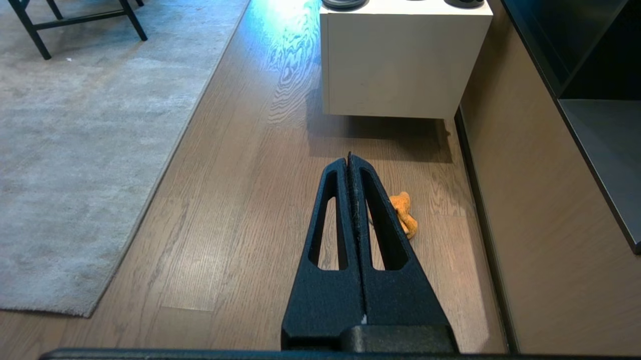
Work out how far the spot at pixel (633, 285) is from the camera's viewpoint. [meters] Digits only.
0.376
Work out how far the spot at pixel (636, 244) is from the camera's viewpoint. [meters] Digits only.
0.372
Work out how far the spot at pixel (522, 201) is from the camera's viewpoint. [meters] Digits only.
0.633
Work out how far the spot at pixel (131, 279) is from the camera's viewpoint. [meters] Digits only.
0.771
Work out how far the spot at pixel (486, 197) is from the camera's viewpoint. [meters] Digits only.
0.799
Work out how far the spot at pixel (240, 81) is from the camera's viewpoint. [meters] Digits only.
1.236
